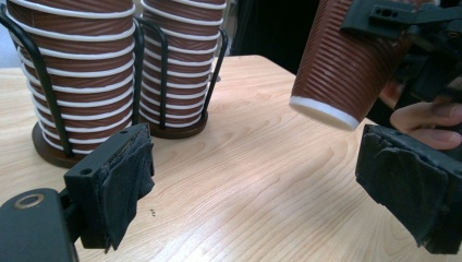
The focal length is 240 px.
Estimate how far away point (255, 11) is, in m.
1.462
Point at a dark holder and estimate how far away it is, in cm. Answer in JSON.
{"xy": [162, 132], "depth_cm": 29.1}
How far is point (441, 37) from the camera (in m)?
0.142
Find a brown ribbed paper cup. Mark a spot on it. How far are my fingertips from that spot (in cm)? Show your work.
Where the fingertips would meet: pixel (251, 146), depth ≈ 11.4 cm
Brown ribbed paper cup: pixel (349, 63), depth ≈ 16.9 cm
Ahead = object depth - fingertip depth = 16.9 - 11.4 = 5.5 cm
Right of the fingertips ≈ 7.5 cm
Down from the fingertips ≈ -5.6 cm
Distance = sqrt(ahead^2 + right^2 + down^2) = sqrt(5.5^2 + 7.5^2 + (-5.6)^2) = 10.9 cm
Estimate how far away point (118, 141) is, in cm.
8.0
